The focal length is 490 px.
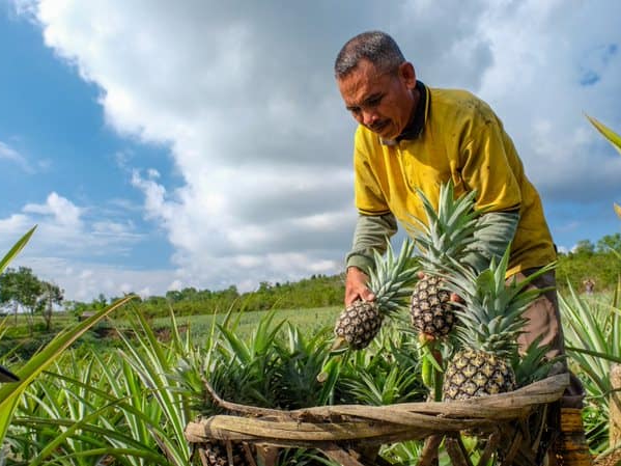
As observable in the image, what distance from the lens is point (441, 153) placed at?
180 centimetres

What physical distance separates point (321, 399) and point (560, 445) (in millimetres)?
668

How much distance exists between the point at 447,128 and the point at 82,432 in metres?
1.86

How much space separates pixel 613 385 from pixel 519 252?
554 mm

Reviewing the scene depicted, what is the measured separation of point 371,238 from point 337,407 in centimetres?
116

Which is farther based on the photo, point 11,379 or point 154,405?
point 154,405

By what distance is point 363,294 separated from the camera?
1624mm

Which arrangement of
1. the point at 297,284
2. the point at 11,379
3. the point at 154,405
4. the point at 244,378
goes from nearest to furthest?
the point at 11,379, the point at 244,378, the point at 154,405, the point at 297,284

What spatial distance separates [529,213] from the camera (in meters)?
1.93

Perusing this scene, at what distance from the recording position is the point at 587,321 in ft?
8.11

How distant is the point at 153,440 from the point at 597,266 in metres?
22.9

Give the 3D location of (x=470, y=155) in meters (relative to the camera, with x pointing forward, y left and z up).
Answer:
(1.68, -0.55, 0.27)

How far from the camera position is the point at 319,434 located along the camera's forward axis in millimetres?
1031

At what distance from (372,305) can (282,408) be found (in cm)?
44

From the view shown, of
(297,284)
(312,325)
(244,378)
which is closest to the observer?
(244,378)

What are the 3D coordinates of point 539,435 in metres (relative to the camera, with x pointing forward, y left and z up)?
(1.18, -0.56, -0.49)

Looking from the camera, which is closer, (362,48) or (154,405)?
(362,48)

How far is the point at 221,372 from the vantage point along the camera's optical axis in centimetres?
149

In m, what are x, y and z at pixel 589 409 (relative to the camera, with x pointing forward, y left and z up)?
(2.47, -1.42, -0.90)

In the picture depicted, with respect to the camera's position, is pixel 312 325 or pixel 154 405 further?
pixel 312 325

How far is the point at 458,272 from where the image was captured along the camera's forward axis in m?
1.33

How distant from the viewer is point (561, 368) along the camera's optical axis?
1378 millimetres

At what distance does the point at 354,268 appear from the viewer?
188cm
